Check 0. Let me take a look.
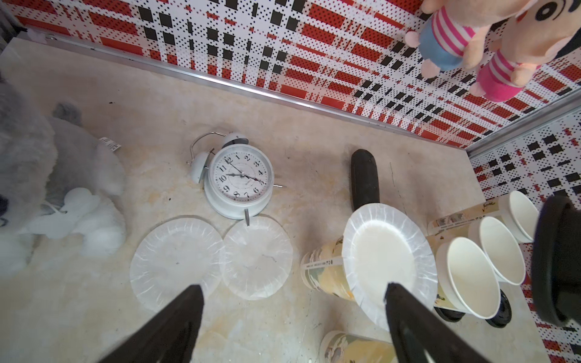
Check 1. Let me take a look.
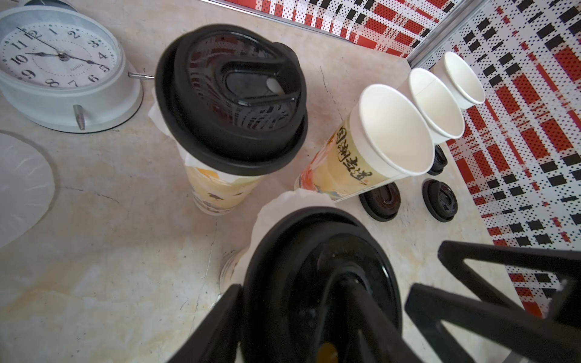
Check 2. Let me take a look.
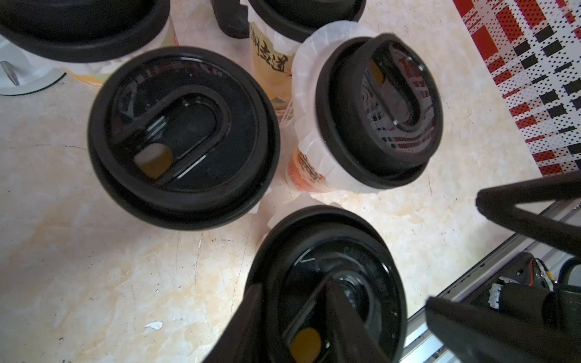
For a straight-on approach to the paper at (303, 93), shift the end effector 0.006 metres right and 0.075 metres up.
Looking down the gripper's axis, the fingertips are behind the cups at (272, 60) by 0.121 metres.
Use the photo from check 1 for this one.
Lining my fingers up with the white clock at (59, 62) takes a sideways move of 0.234 metres left.
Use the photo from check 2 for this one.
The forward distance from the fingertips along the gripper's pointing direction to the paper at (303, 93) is 0.072 metres.
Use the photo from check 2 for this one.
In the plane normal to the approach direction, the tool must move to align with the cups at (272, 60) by 0.017 metres left and 0.094 metres up.
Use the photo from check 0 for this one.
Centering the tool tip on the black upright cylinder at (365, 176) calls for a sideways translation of 0.155 metres right.
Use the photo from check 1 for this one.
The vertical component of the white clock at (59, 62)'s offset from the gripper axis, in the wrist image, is 0.093 metres up.
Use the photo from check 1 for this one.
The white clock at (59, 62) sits 0.204 metres from the camera.
